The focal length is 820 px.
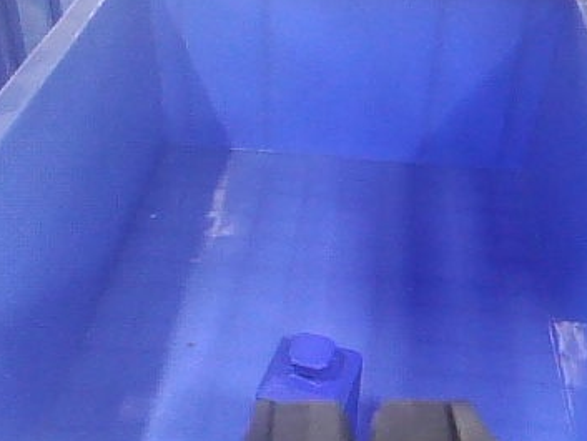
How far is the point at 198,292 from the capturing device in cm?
57.2

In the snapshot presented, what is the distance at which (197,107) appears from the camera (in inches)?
27.54

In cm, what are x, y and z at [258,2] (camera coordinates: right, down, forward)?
(-2.6, -16.8, 64.4)

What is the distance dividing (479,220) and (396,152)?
102mm

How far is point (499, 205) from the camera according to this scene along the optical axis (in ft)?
2.161

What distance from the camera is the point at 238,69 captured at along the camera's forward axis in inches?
26.64

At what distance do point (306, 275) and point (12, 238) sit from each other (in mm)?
218

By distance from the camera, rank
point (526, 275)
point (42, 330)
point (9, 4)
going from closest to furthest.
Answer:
point (42, 330) → point (526, 275) → point (9, 4)

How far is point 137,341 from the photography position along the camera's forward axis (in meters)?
0.533

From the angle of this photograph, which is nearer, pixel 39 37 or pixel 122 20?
pixel 122 20

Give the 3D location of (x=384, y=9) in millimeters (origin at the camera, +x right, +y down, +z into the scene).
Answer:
(71, -163, 635)

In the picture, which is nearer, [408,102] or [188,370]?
[188,370]

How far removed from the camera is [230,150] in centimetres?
71.5

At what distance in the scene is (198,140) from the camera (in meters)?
0.716

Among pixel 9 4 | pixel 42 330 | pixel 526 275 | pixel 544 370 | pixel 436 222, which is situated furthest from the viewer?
pixel 9 4

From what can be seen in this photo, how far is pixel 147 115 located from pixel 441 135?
0.790 feet

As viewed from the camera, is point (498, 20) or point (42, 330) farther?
point (498, 20)

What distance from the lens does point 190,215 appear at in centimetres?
64.0

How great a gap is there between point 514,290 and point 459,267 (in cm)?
4.4

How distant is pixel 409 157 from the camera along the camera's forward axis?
704mm

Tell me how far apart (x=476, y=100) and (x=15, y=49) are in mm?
395

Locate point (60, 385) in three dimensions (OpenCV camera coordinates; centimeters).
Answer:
(-13.7, 9.8, 50.1)

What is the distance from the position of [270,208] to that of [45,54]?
21.6 centimetres
